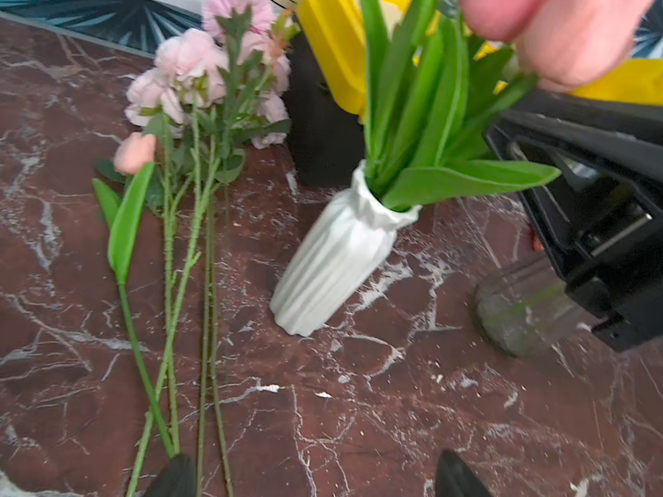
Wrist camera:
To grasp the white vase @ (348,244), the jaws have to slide right.
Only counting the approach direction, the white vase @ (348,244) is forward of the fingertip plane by 200 millimeters.
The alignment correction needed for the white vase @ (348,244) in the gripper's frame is 26 millimeters right and 49 millimeters down.
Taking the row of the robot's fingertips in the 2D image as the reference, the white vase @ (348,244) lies above it.
